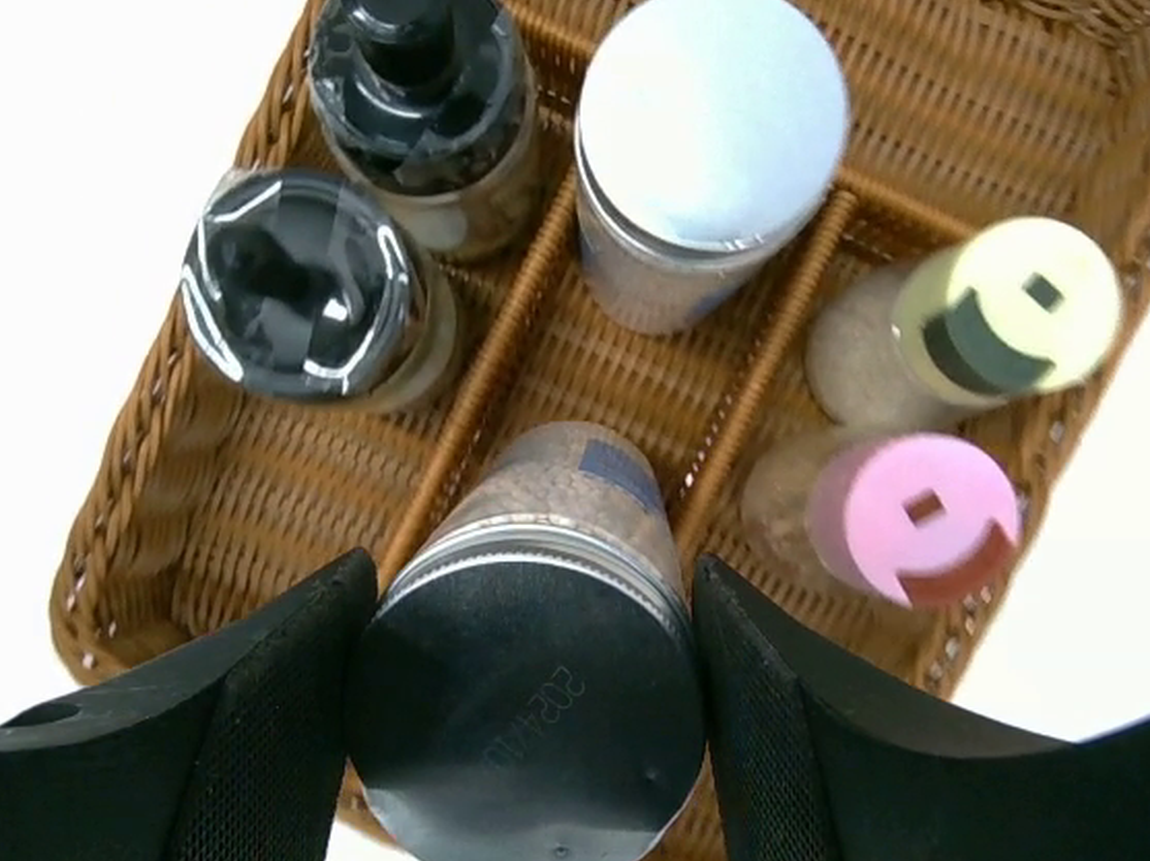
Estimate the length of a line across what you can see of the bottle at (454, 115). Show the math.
True size ≈ 5.9 cm
Edges: (321, 125), (535, 109)
Size in the image = √((535 − 321)² + (125 − 109)²) = 215 px
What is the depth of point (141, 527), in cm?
28.8
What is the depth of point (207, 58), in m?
0.325
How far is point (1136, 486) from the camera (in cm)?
32.6
